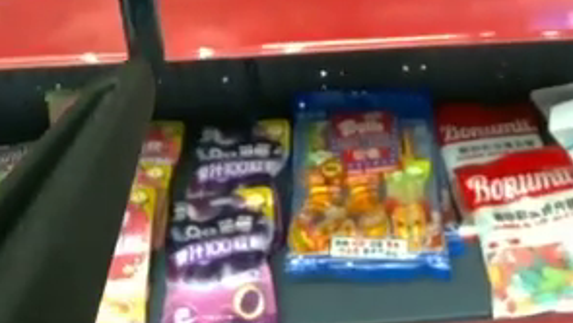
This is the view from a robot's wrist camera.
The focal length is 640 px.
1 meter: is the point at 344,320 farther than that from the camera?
No.
